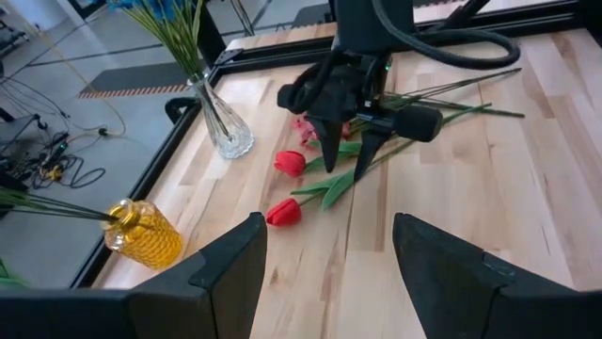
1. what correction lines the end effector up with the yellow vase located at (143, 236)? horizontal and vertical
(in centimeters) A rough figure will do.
left: 21, down: 15
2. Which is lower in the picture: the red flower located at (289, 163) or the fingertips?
the fingertips
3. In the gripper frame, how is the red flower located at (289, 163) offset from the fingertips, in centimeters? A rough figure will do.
left: 3, down: 9, forward: 33
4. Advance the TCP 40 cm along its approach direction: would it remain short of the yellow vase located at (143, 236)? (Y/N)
N
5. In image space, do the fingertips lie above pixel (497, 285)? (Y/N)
Y
